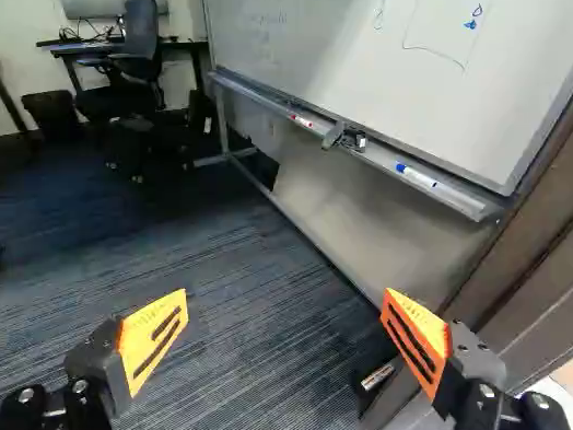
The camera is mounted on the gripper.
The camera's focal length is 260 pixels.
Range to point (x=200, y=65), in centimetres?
about 292.4 centimetres

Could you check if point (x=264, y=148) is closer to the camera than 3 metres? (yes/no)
yes

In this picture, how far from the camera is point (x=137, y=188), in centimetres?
about 187.4 centimetres

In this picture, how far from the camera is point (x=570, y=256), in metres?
about 0.262 metres

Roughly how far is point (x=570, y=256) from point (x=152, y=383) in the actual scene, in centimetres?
about 111.5 centimetres

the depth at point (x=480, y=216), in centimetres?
about 58.7 centimetres

